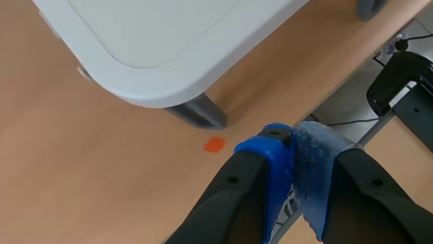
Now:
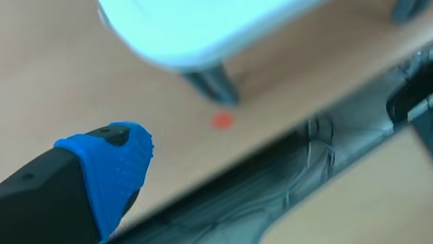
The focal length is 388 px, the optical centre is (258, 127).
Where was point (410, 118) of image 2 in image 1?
[392, 106]
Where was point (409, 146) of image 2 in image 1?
[396, 133]
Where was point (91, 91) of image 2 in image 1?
[77, 139]
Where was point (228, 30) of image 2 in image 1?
[206, 61]
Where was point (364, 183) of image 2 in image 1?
hidden
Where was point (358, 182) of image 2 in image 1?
hidden
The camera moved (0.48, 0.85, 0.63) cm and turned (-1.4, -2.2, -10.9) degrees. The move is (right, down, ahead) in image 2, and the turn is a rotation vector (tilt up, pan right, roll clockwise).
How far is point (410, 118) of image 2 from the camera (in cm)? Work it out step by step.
Match in image 1: (392, 106)
Lens distortion: small
Without the rotation = (392, 106) rotated by (1.4, 2.2, 10.9) degrees = (411, 124)
Parallax in y = 124 − 118 = 6 px, too small to triangulate
Depth by eye ≈ 43.8 cm
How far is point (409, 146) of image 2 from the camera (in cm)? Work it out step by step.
Match in image 1: (396, 133)
Lens distortion: small
Without the rotation = (396, 133) rotated by (1.4, 2.2, 10.9) degrees = (410, 151)
Parallax in y = 151 − 146 = 5 px, too small to triangulate
Depth by eye ≈ 43.8 cm
